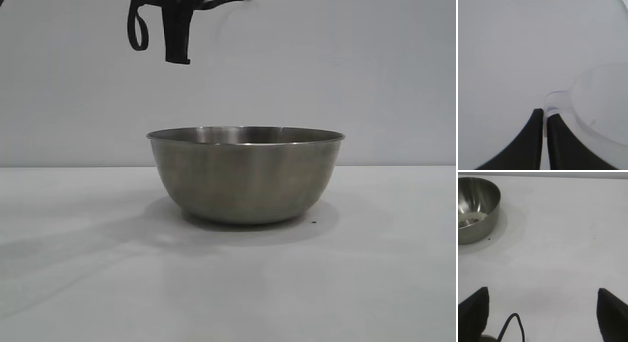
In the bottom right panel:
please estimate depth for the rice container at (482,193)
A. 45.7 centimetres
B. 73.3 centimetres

A.

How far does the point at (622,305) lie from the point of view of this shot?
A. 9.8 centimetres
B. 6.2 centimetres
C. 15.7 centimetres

A.

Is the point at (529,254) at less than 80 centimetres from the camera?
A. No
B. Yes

B.

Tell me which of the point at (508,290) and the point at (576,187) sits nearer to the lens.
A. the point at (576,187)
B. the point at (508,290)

B.

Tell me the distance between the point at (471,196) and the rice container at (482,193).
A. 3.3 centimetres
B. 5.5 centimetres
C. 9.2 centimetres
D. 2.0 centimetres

A.

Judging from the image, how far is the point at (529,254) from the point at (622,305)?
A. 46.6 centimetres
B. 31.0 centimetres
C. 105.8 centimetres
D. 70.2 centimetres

B.

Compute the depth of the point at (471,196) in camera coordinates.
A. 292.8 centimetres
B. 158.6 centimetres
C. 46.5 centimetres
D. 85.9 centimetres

C.

